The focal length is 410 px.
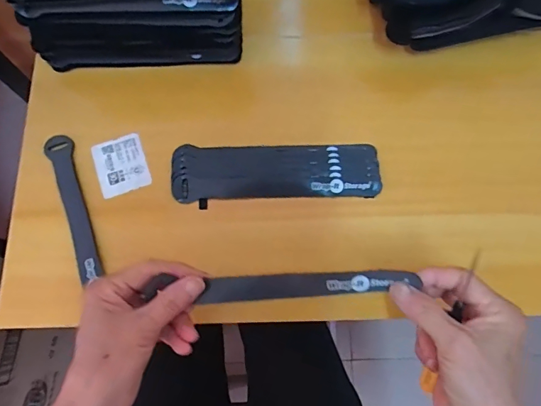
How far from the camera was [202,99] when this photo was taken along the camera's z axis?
1.484 feet

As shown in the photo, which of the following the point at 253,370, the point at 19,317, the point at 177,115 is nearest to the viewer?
the point at 19,317

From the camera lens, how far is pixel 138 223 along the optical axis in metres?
0.395

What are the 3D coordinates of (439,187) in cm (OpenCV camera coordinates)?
(17.0, -1.5, 41.7)

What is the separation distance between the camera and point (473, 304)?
0.940 feet

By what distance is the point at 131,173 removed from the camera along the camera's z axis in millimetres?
413

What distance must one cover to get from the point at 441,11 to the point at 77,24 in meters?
0.341

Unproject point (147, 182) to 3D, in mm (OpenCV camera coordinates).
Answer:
(-122, -20, 411)

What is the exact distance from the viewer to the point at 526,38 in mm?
452

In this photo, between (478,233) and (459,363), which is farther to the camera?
(478,233)

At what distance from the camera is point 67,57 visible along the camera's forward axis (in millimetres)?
427

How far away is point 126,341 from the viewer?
27.6cm

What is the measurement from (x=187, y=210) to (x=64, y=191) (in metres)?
0.122

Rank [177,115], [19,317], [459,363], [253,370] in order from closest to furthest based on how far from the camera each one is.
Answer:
[459,363], [19,317], [177,115], [253,370]

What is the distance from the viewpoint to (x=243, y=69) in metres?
0.458

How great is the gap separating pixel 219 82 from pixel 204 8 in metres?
0.088

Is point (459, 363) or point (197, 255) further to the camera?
point (197, 255)

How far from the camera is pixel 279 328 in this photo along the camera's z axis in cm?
50.1

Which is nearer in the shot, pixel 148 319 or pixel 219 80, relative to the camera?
pixel 148 319

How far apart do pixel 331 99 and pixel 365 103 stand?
1.43 inches

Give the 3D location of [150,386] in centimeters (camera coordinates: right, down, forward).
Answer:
(-13.5, 20.7, 46.7)

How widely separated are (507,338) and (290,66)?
33.2cm

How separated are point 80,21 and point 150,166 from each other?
0.151 meters
